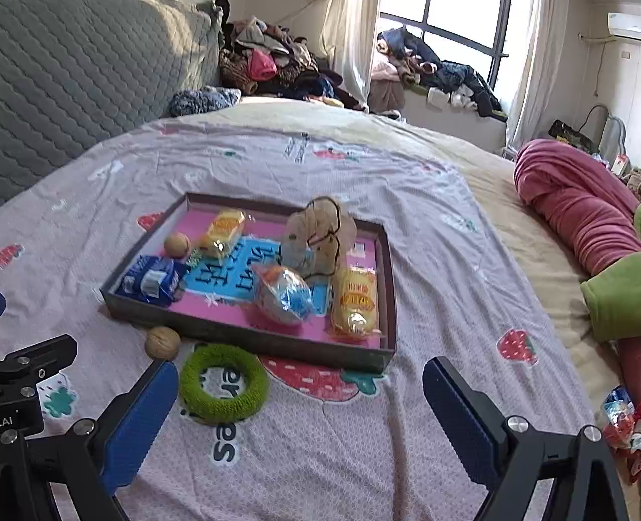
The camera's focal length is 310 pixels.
How much distance separates the camera from the spot at pixel [408, 136] (feet)?
3.9 feet or so.

How much distance separates the camera from the spot at pixel [379, 247] (feet)?
1.4 feet or so.

How much distance separates the camera from the spot at pixel [508, 104] (feet)?
7.5 feet or so.

How much distance separates the camera from the spot at pixel [482, 49] (feet)?
8.0 feet or so.

How much distance separates the camera from the spot at pixel [235, 234] (feet)?
1.3 feet or so.

